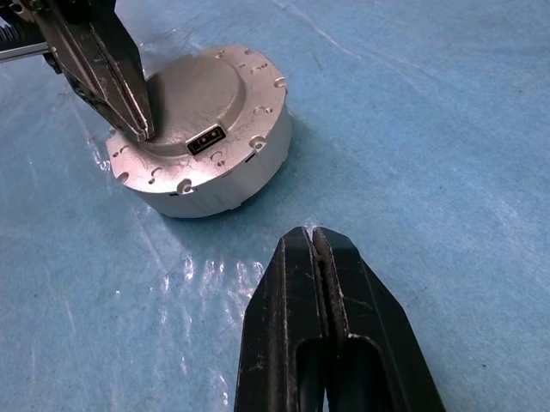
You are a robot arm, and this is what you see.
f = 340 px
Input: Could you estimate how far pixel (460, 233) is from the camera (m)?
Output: Approximately 0.140 m.
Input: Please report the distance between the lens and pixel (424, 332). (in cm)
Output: That's 12.6 cm.
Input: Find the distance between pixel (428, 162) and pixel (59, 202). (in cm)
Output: About 21.3 cm.
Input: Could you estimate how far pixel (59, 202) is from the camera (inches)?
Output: 8.3 in or so.
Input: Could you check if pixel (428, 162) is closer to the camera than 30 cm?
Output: Yep
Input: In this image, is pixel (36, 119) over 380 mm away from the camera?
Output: Nope
